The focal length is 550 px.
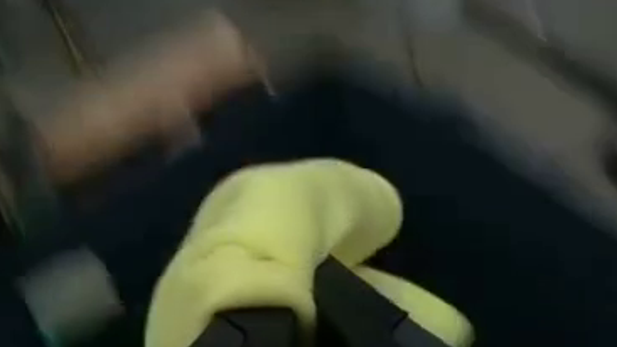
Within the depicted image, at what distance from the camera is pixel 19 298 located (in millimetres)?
319

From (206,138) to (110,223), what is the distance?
81 millimetres

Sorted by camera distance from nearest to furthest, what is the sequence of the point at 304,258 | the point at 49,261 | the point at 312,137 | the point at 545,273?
the point at 304,258
the point at 545,273
the point at 49,261
the point at 312,137

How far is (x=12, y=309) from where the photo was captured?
31.1cm

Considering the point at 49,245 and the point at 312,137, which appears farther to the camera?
the point at 312,137

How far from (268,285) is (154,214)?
0.29m

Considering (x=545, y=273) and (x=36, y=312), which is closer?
(x=545, y=273)

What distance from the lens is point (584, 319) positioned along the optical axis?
0.26m

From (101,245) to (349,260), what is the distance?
26.4 cm

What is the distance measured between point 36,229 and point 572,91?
1.55 meters

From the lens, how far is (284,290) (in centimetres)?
8.1

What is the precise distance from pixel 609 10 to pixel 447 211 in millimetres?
1702

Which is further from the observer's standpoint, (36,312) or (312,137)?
(312,137)

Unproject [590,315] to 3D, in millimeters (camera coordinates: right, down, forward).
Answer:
(124, 63, 257)

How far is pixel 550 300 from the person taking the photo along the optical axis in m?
0.27

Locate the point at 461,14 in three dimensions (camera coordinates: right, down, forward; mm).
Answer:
(480, -510, 1826)

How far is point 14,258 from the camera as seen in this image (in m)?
0.31

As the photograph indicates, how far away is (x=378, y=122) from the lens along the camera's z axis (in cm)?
33.8

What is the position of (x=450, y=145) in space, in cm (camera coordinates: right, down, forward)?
(7.3, -1.5, 29.9)

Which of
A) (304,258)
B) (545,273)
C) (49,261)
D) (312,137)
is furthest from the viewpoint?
(312,137)

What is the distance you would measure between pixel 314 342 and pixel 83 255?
0.953 feet

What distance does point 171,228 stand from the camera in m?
0.36

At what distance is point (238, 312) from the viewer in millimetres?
75
